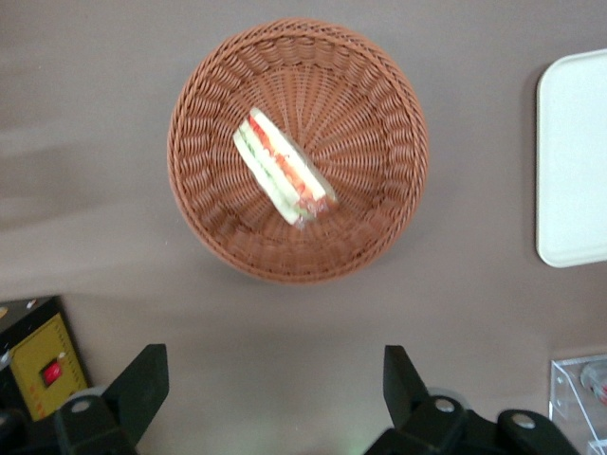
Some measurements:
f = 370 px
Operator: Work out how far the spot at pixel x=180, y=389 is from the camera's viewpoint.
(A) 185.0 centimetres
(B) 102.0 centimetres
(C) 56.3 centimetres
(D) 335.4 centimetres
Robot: C
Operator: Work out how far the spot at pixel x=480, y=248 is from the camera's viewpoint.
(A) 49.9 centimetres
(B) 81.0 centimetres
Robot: A
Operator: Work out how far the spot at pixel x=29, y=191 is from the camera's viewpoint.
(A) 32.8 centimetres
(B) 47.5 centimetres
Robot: B
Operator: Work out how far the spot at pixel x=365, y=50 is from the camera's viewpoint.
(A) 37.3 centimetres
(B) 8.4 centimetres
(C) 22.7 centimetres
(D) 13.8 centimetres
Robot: A
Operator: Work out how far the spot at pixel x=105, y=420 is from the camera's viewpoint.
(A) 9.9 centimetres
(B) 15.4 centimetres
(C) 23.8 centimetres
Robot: A
